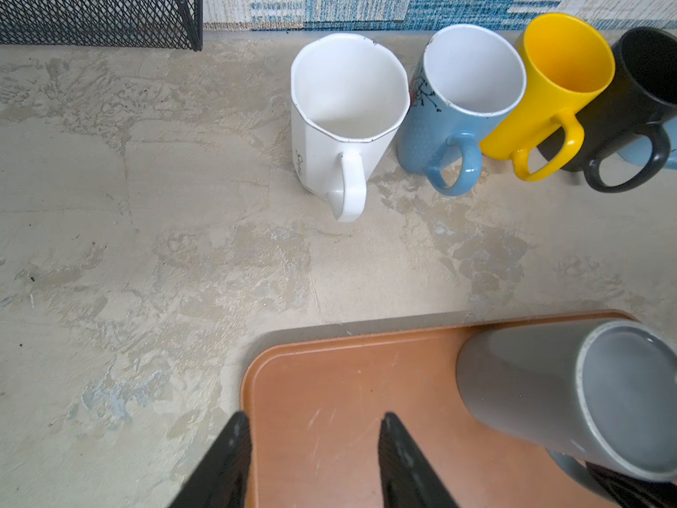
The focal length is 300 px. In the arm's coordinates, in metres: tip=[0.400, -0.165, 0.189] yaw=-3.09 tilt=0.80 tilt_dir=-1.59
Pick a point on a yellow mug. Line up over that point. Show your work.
Yellow mug: at (565, 52)
Spot straight below the gripper: (298, 394)
Error right in the image: about 0.237 m
Error up in the image: about 0.274 m
Image right, in the arm's axes = (cos(yaw), sin(yaw)) = (cos(-3.09), sin(-3.09)) = (-0.999, -0.052)
Image up, in the arm's axes = (-sin(yaw), cos(yaw)) = (0.052, -0.999)
Move = error right * image right + error up * image up = 0.237 * (-0.999, -0.052) + 0.274 * (0.052, -0.999) = (-0.223, -0.286) m
New position = tip + move = (0.400, -0.165) + (-0.223, -0.286) = (0.177, -0.451) m
Distance to move = sqrt((-0.223)^2 + (-0.286)^2) = 0.363 m
Lined up before moving (within 0.02 m)? 0.363 >= 0.02, so no
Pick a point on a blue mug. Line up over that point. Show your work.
Blue mug: at (467, 86)
Spot straight below the gripper: (298, 394)
Error right in the image: about 0.144 m
Error up in the image: about 0.241 m
Image right, in the arm's axes = (cos(yaw), sin(yaw)) = (cos(-3.09), sin(-3.09)) = (-0.999, -0.052)
Image up, in the arm's axes = (-sin(yaw), cos(yaw)) = (0.052, -0.999)
Move = error right * image right + error up * image up = 0.144 * (-0.999, -0.052) + 0.241 * (0.052, -0.999) = (-0.131, -0.248) m
New position = tip + move = (0.400, -0.165) + (-0.131, -0.248) = (0.269, -0.413) m
Distance to move = sqrt((-0.131)^2 + (-0.248)^2) = 0.280 m
Lined up before moving (within 0.02 m)? 0.280 >= 0.02, so no
